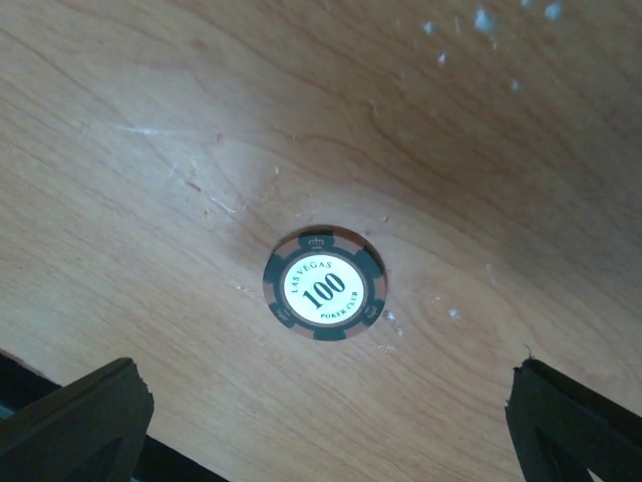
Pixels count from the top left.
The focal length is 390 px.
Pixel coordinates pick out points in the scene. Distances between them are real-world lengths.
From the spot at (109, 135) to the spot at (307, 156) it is 60 mm.
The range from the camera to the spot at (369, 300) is 126 mm.
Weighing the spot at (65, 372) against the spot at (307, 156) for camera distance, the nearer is the spot at (307, 156).
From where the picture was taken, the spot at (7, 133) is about 121 mm away.
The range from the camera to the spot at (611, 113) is 97 mm.
